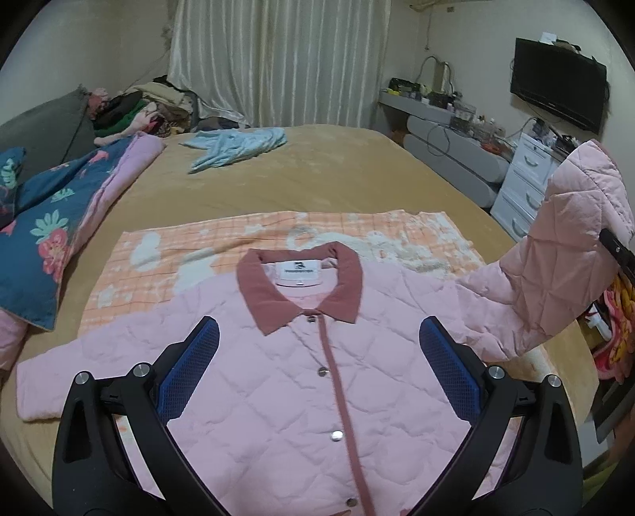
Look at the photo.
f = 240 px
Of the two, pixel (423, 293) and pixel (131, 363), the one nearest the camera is pixel (131, 363).
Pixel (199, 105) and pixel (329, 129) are 151.0 cm apart.
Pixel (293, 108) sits 224.9 cm from the camera.
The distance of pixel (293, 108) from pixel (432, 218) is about 219.7 cm.
